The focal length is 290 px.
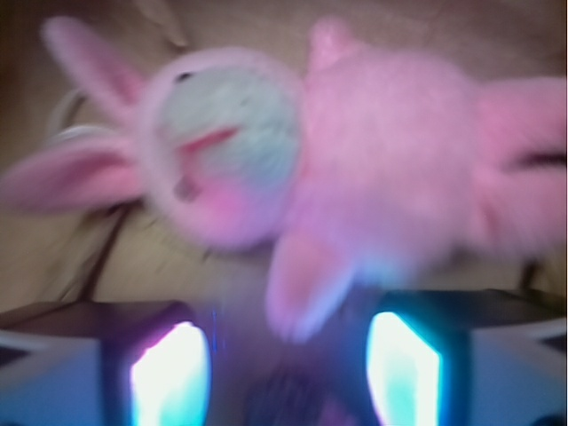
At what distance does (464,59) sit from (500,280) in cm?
5.3

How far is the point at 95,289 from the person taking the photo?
0.254 ft

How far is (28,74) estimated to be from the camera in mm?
80

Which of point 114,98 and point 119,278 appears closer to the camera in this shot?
point 114,98

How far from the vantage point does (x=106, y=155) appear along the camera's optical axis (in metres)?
0.061

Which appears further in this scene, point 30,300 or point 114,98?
point 30,300

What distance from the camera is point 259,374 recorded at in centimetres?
7.3

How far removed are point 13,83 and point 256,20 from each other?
76 mm

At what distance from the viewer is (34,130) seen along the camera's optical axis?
0.260 ft

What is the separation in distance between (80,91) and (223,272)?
63mm

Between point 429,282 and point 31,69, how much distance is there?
0.125 m

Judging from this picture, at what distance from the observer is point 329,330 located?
71mm

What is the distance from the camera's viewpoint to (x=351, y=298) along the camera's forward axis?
7.1 centimetres

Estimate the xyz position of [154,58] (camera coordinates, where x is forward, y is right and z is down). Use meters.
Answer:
(0.071, -0.029, -0.040)

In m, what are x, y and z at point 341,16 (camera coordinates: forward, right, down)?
(0.068, 0.017, -0.048)

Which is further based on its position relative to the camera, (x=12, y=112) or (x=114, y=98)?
(x=12, y=112)

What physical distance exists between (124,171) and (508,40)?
0.093 meters

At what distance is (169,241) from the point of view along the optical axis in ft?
0.249

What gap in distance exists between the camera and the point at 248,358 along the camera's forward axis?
0.240 ft

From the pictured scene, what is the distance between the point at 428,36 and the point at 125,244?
3.58 inches

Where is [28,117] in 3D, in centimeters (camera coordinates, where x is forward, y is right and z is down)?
(7.9, -7.1, -2.9)
